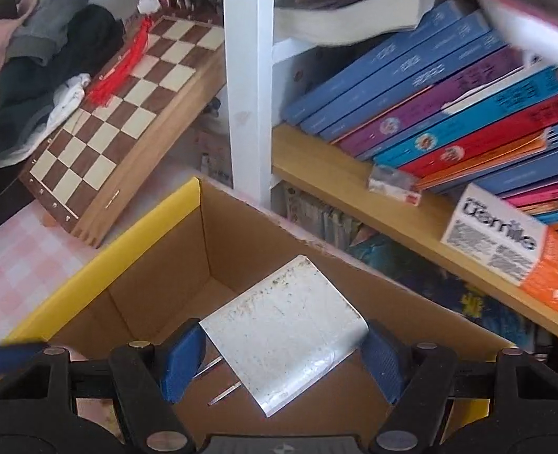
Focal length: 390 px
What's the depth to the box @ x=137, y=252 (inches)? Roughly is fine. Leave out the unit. 10
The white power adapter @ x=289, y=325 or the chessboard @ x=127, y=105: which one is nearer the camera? white power adapter
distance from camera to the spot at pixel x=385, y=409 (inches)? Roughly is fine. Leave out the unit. 11
